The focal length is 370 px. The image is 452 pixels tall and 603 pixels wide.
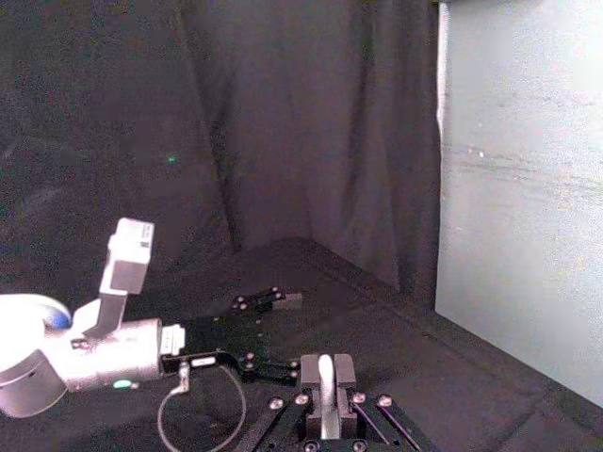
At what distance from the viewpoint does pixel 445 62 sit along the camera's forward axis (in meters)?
0.778

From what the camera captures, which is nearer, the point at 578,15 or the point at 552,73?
the point at 578,15

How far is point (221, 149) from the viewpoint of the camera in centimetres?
76.3

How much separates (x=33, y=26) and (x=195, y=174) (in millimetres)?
341

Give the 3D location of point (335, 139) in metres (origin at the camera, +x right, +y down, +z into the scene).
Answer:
(0.078, -0.193, 0.827)

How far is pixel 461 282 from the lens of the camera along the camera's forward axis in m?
0.897

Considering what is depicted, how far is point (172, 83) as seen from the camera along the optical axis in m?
0.674

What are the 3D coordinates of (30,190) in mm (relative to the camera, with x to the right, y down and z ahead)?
(-479, -63, 650)

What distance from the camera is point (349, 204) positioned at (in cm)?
89.3

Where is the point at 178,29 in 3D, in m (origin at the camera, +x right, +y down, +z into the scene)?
(-0.215, -0.346, 0.646)

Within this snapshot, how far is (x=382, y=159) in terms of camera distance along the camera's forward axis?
2.799ft

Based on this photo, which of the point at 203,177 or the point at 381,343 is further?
the point at 203,177

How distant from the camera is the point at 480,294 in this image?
2.818 ft

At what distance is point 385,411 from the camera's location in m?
0.127

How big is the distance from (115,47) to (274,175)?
0.382 meters

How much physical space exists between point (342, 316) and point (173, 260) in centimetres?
40.0

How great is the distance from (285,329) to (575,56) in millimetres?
626

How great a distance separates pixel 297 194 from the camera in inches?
34.40

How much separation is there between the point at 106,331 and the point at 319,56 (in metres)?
0.652

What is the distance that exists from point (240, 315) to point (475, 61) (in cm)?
67.1

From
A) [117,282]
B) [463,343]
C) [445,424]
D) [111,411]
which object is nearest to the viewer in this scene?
[117,282]

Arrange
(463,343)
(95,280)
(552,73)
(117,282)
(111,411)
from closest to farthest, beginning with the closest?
(117,282), (111,411), (463,343), (552,73), (95,280)

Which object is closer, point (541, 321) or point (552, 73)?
point (552, 73)
